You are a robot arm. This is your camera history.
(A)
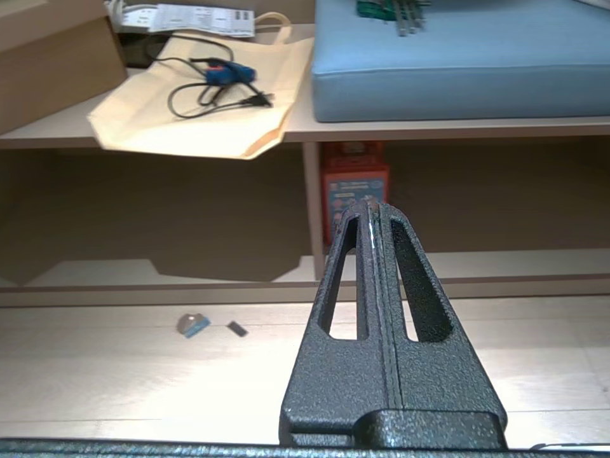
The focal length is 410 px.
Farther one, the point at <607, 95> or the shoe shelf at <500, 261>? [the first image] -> the shoe shelf at <500, 261>
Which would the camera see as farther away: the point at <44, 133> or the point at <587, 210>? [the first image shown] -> the point at <587, 210>
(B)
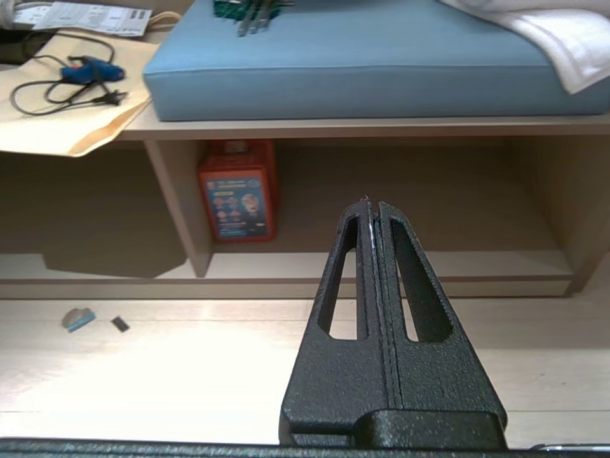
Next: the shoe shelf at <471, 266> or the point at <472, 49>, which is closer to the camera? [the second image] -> the point at <472, 49>
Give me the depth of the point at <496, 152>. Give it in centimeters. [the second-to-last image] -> approximately 112.5 centimeters
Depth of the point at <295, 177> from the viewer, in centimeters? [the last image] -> approximately 110.0 centimeters
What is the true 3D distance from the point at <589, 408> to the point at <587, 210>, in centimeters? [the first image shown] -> approximately 47.2 centimeters
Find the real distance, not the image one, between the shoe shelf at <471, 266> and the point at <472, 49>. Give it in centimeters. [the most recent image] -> approximately 44.4 centimeters
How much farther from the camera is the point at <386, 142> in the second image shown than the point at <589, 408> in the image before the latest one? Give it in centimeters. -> 48.7 centimeters
